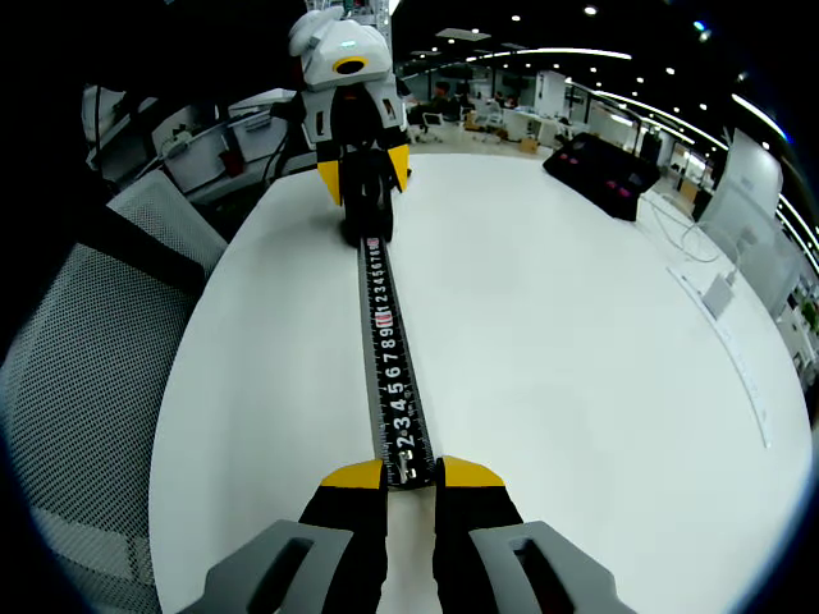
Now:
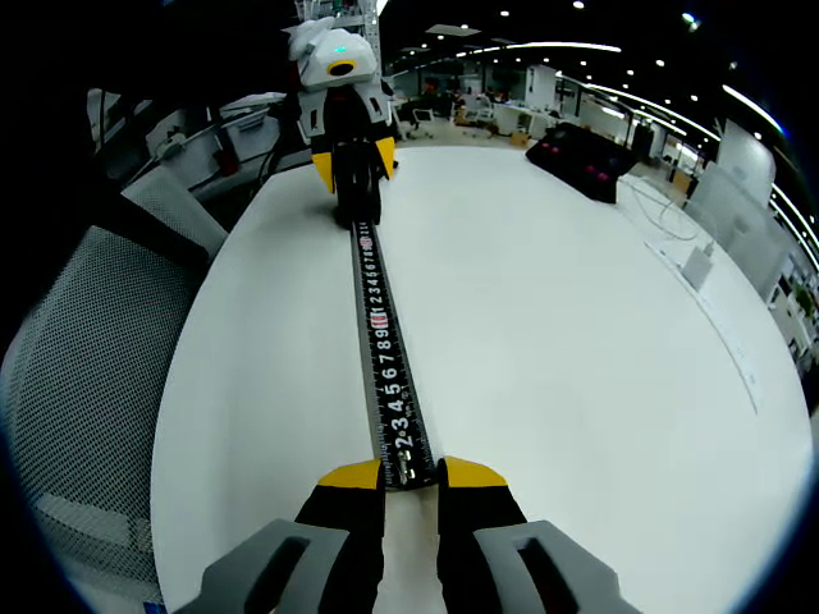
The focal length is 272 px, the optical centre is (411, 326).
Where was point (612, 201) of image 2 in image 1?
[632, 219]
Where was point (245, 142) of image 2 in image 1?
[251, 142]
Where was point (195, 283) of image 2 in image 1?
[192, 298]
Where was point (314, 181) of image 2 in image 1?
[319, 191]
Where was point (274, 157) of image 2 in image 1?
[281, 159]
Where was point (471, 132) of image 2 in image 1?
[481, 137]
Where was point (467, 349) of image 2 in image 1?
[488, 396]
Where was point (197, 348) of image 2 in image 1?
[193, 375]
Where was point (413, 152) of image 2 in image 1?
[425, 159]
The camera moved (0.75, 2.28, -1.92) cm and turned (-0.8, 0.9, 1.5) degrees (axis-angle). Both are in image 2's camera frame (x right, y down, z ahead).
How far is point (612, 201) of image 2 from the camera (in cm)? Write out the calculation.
Match in image 1: (632, 219)
Lens distortion: too large to triangulate
Depth by eye ≈ 34.5 cm
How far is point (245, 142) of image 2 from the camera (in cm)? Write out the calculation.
Match in image 1: (251, 142)
Lens distortion: too large to triangulate
Depth by eye ≈ 87.9 cm
